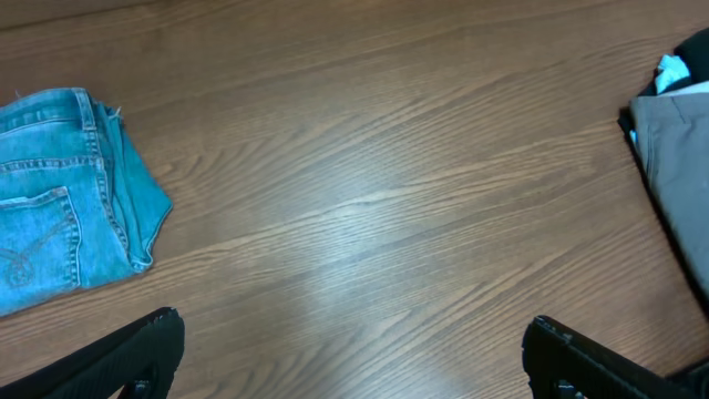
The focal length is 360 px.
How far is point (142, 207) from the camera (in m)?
0.441
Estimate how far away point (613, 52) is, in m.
0.610
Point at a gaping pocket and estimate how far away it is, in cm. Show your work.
Location: (40, 232)
Opposite edges: (40, 195), (40, 302)
Span in pixels = 302 − 195 = 107 px
Physical span ≈ 11.8 cm
Depth = focal length × physical span / span in pixels = 360 × 11.8 / 107 = 39.7 cm
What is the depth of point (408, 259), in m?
0.488
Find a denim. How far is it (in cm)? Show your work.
Location: (86, 205)
Opposite edges: (85, 91), (85, 288)
Span in pixels = 288 − 91 = 197 px
Physical span ≈ 22.9 cm
Depth = focal length × physical span / span in pixels = 360 × 22.9 / 197 = 41.8 cm
